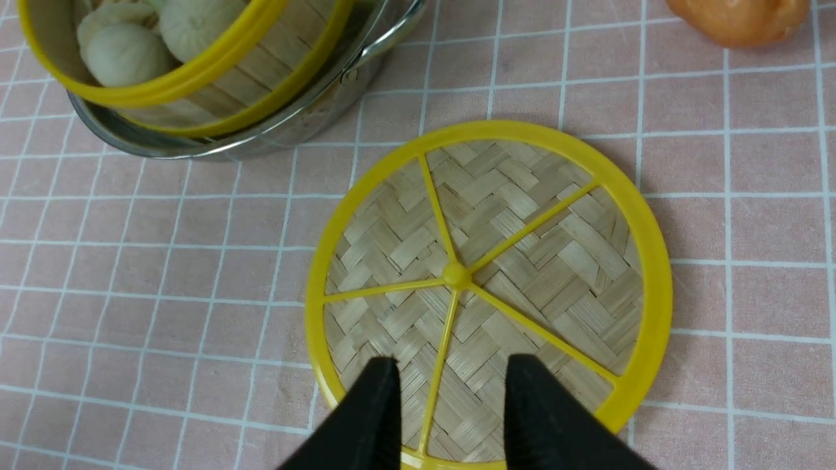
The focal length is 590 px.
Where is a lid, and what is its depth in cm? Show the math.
Pixel: (522, 260)
Endpoints: (306, 295), (673, 295)
Size in the image = 673 - 306 = 367 px
Physical size: about 22.4 cm
Distance = focal length * physical size / size in the image = 590 * 22.4 / 367 = 36.0 cm
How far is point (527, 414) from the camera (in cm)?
9.4
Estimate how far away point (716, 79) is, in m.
0.356
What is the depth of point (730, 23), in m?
0.324
